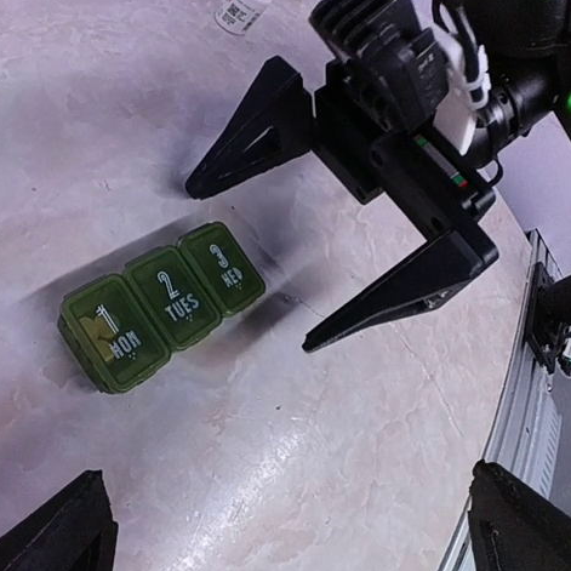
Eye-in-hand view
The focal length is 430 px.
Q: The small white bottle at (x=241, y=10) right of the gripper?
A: no
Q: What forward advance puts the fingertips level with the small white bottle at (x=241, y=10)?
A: roughly 0.303 m
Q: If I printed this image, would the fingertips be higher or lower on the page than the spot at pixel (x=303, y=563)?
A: higher
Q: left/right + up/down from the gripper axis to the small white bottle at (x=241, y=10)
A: left 0.035 m; up 0.156 m
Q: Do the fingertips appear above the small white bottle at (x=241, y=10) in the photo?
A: no
